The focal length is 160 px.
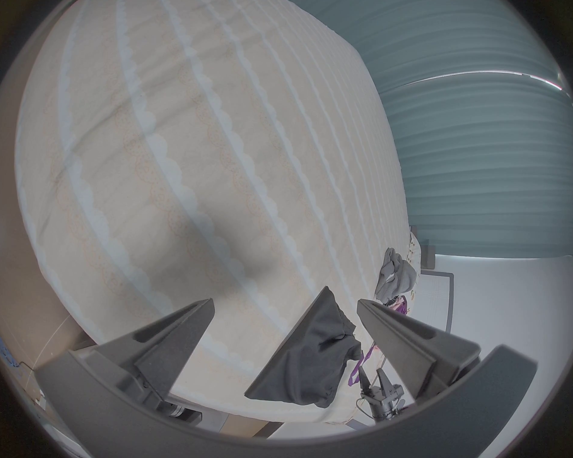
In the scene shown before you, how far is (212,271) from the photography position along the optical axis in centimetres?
14.2

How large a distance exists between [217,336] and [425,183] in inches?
67.65

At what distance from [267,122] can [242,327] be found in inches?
10.17

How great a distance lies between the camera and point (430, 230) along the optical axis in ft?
4.275

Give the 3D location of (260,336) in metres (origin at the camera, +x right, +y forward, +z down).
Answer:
(-0.034, 0.178, 0.140)

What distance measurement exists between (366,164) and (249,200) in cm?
40.0

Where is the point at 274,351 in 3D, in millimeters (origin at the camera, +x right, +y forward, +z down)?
(-18, 193, 179)

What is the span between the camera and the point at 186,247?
12.6cm

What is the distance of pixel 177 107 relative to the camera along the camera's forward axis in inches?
4.33

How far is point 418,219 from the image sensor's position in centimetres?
133.0

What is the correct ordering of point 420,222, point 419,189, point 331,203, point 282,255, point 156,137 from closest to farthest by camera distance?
point 156,137, point 282,255, point 331,203, point 419,189, point 420,222

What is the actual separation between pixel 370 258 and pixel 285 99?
1.459 feet

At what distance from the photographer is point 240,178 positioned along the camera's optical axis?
16.2cm

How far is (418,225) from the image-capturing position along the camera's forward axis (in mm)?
1371

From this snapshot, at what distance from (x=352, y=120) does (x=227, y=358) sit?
570 millimetres

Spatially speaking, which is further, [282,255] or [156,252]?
[282,255]

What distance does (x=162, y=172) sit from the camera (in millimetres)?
110

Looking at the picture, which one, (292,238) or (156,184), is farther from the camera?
(292,238)

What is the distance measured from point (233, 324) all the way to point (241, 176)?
0.542 feet

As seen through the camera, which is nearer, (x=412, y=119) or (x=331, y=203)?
(x=331, y=203)

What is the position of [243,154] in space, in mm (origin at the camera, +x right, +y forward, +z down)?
(-49, 163, -84)

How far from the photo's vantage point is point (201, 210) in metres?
0.135

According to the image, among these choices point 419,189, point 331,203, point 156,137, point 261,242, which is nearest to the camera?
point 156,137
